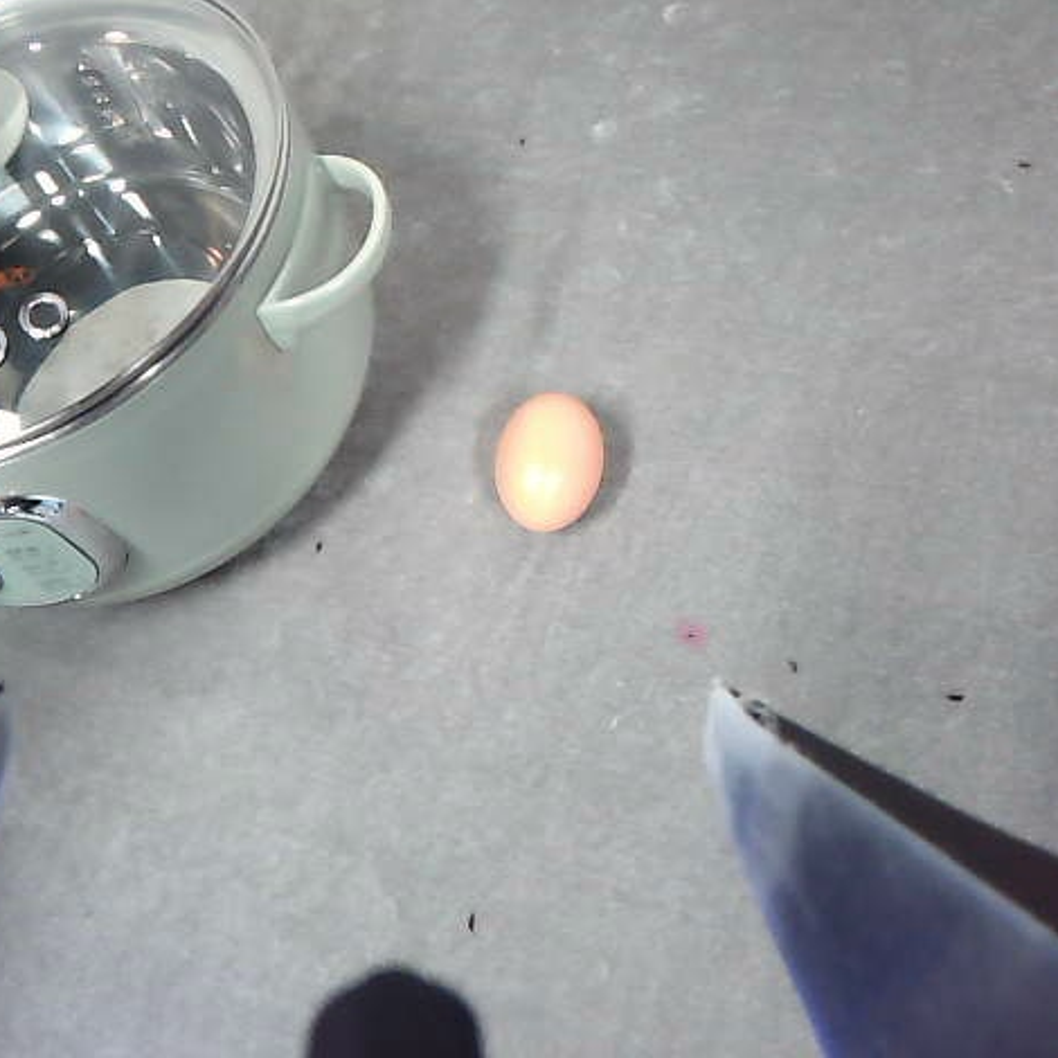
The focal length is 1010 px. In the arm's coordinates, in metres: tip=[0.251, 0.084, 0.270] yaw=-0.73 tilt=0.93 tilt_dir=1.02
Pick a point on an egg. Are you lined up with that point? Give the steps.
Egg: pixel (552, 440)
Where the gripper would land if lowered straight down: (541, 962)
Gap right in the picture ≈ 0.021 m
Gap up in the picture ≈ 0.181 m
Picture right, in the arm's axes = (cos(yaw), sin(yaw)) = (cos(-0.73), sin(-0.73)) = (0.745, -0.667)
Picture up, in the arm's axes = (-sin(yaw), cos(yaw)) = (0.667, 0.745)
Move = gap right · picture right + gap up · picture up = 0.021 · (0.745, -0.667) + 0.181 · (0.667, 0.745) = (0.136, 0.121) m
Goal = tip + move = (0.251, 0.084) + (0.136, 0.121) = (0.387, 0.205) m
Length of the move = √(0.136² + 0.121²) = 0.182 m
Lined up (within 0.02 m)? 0.182 ≥ 0.02, so no
